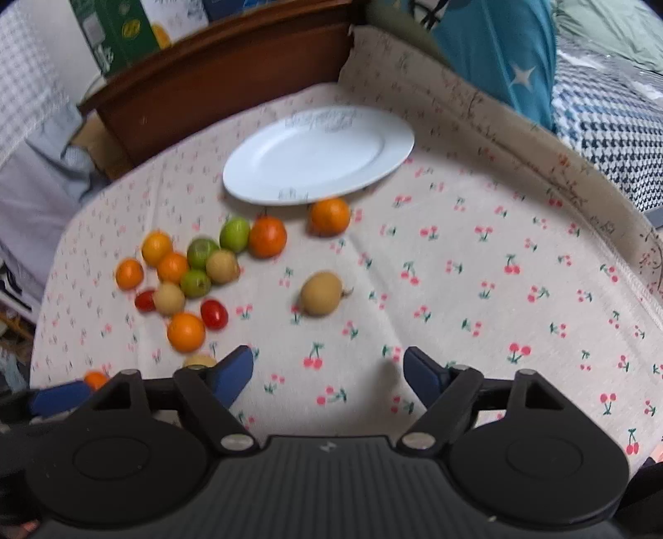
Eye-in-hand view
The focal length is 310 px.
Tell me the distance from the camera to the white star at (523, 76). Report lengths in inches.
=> 6.7 inches.
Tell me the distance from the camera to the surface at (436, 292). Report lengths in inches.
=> 7.8 inches.
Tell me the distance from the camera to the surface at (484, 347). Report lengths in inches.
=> 6.6 inches.
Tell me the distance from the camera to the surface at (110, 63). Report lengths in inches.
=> 11.4 inches.
